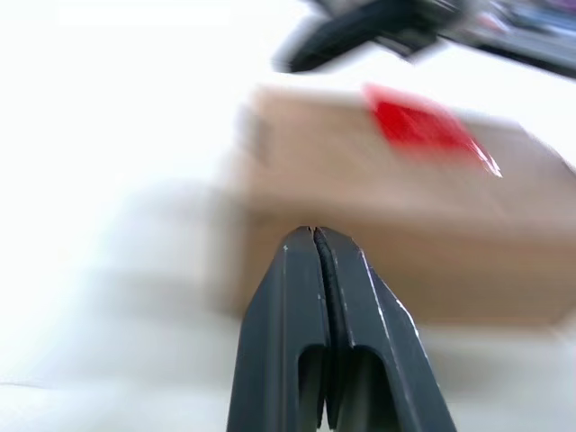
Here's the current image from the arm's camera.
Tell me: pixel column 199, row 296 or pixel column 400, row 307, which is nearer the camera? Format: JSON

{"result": "pixel column 400, row 307"}

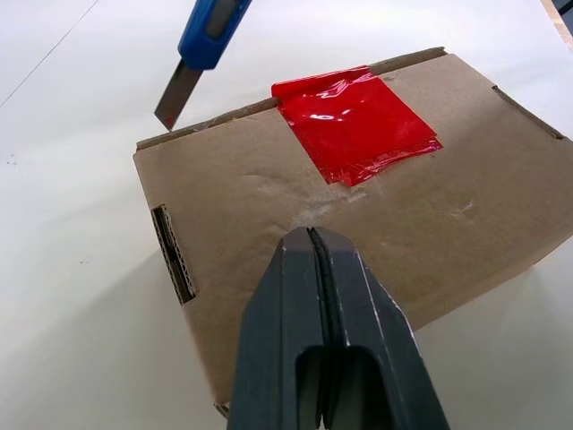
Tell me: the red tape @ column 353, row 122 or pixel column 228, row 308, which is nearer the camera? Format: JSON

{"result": "pixel column 228, row 308"}

